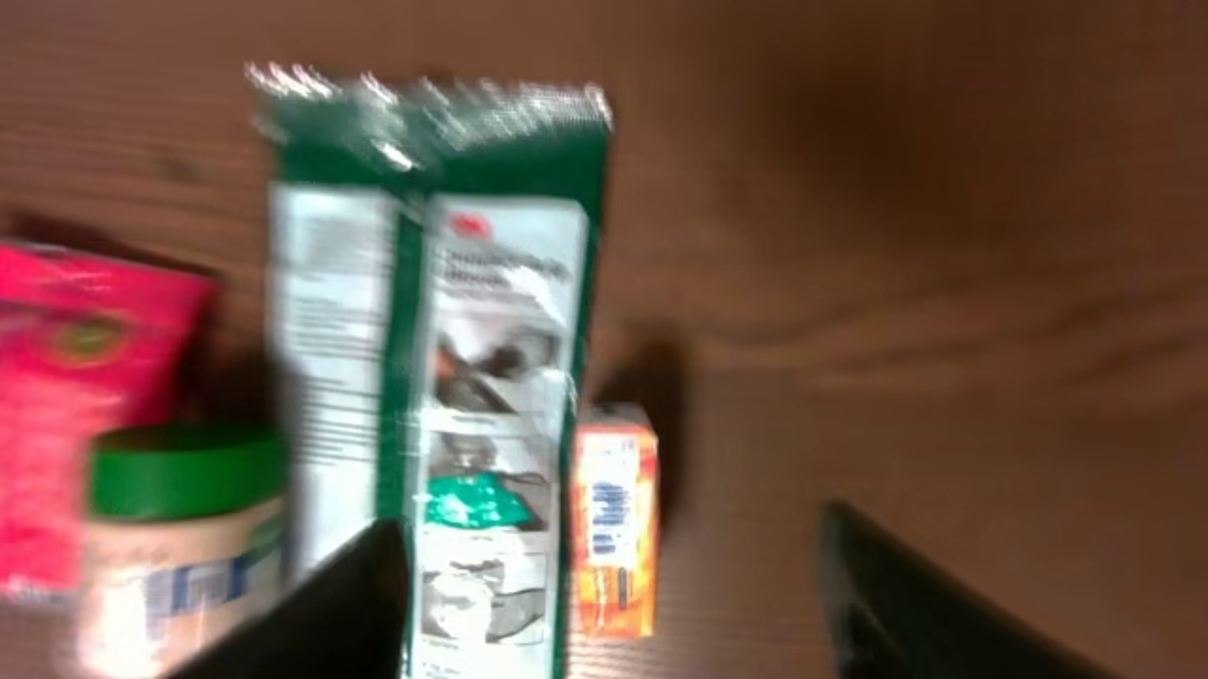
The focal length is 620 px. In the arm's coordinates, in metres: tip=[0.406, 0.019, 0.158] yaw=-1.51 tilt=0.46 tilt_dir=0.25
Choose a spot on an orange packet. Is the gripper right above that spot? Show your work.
Orange packet: at (614, 489)
Where the gripper would land: (630, 447)
Error right in the picture ≈ -0.005 m
Error up in the picture ≈ -0.015 m
Picture right, in the arm's axes = (cos(yaw), sin(yaw)) = (cos(-1.51), sin(-1.51)) = (0.061, -0.998)
Picture up, in the arm's axes = (-sin(yaw), cos(yaw)) = (0.998, 0.061)
Move = error right * picture right + error up * picture up = -0.005 * (0.061, -0.998) + (-0.015) * (0.998, 0.061) = (-0.015, 0.004) m
Target = tip + move = (0.406, 0.019) + (-0.015, 0.004) = (0.391, 0.023) m
Length of the move = sqrt((-0.015)^2 + 0.004^2) = 0.016 m
Lined up (within 0.02 m)? 0.016 < 0.02, so yes
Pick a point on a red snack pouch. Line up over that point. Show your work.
Red snack pouch: at (99, 314)
Where the gripper would land: (630, 447)
Error right in the picture ≈ -0.228 m
Error up in the picture ≈ 0.046 m
Picture right, in the arm's axes = (cos(yaw), sin(yaw)) = (cos(-1.51), sin(-1.51)) = (0.061, -0.998)
Picture up, in the arm's axes = (-sin(yaw), cos(yaw)) = (0.998, 0.061)
Move = error right * picture right + error up * picture up = -0.228 * (0.061, -0.998) + 0.046 * (0.998, 0.061) = (0.032, 0.230) m
Target = tip + move = (0.406, 0.019) + (0.032, 0.230) = (0.438, 0.249) m
Length of the move = sqrt(0.032^2 + 0.230^2) = 0.232 m
Already lined up (within 0.02 m)? 0.232 >= 0.02, so no
